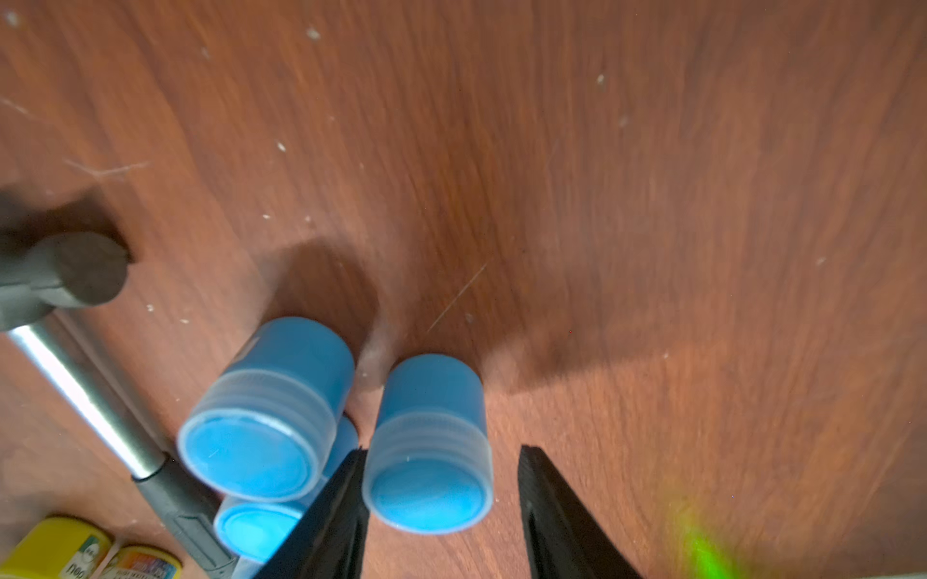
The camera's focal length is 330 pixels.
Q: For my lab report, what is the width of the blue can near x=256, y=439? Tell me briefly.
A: The blue can near x=256, y=439 has a width of 3 centimetres.
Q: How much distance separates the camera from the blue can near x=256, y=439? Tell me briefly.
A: Seen from the camera, the blue can near x=256, y=439 lies at a depth of 7 centimetres.
